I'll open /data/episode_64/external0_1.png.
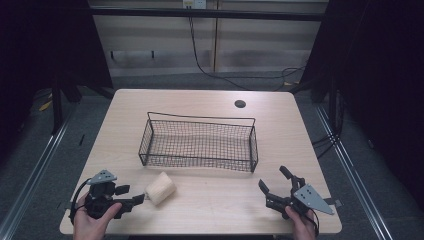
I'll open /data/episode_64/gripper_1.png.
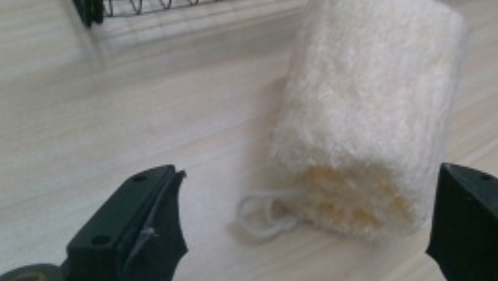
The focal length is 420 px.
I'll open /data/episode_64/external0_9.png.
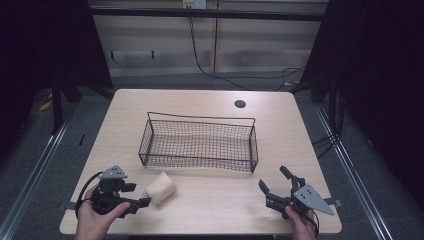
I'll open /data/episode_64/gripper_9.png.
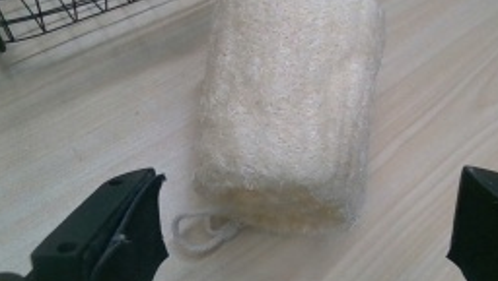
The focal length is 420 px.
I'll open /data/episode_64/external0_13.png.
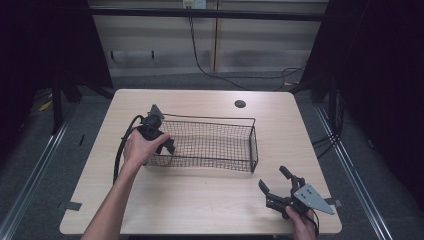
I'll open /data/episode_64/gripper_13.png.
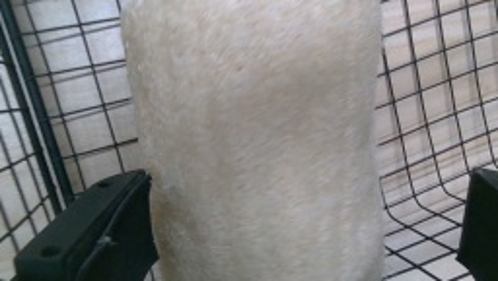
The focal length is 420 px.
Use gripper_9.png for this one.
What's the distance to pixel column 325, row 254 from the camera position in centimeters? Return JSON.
{"value_cm": 17.0}

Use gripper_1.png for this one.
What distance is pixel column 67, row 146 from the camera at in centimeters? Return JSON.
{"value_cm": 16.0}

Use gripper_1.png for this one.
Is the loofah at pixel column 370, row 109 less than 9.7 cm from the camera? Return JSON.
{"value": false}

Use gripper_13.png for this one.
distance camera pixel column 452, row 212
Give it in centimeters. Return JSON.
{"value_cm": 17.3}

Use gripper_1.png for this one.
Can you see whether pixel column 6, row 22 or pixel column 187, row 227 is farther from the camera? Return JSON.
{"value": "pixel column 6, row 22"}

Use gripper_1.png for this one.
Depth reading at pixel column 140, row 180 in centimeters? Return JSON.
{"value_cm": 9.2}

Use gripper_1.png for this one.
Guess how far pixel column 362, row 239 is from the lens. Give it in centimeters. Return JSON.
{"value_cm": 16.9}

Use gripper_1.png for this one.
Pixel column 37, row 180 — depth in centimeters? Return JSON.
{"value_cm": 15.1}

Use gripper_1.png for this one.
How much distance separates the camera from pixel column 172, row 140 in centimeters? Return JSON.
{"value_cm": 17.2}

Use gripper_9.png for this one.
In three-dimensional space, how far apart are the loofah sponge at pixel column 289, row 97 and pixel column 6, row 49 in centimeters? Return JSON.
{"value_cm": 12.6}

